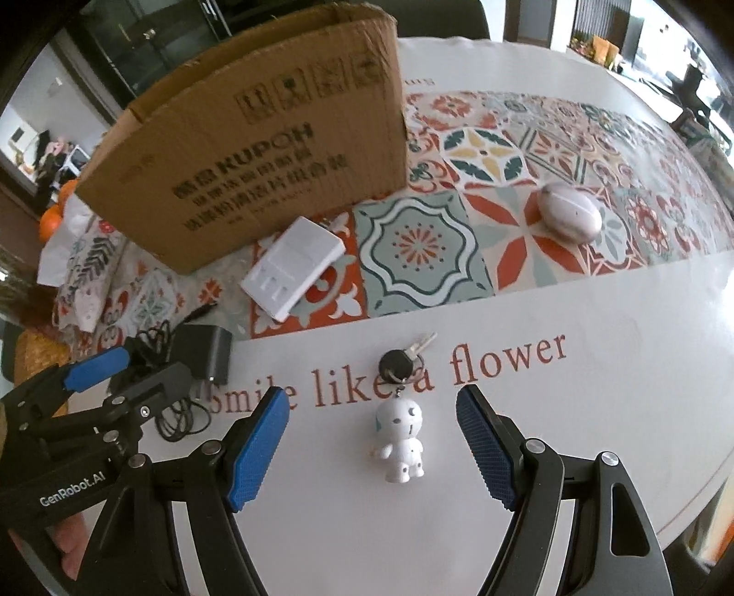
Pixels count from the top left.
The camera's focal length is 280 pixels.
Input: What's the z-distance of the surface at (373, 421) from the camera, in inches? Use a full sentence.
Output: The surface at (373, 421) lies at roughly 6.8 in from the camera.
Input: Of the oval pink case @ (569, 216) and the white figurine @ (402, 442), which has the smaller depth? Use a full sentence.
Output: In the comparison between the oval pink case @ (569, 216) and the white figurine @ (402, 442), the closer to the camera is the white figurine.
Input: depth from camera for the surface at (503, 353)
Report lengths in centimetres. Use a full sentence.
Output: The range from the camera to the surface at (503, 353) is 17.4 cm.
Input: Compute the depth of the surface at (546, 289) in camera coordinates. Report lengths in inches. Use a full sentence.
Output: From the lens, the surface at (546, 289) is about 7.1 in away.
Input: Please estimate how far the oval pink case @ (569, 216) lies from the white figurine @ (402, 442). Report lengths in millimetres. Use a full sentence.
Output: Measured in 3D, the distance from the oval pink case @ (569, 216) to the white figurine @ (402, 442) is 203 mm.
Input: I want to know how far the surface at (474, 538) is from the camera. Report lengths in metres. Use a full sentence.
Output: The distance between the lens and the surface at (474, 538) is 0.136 m.
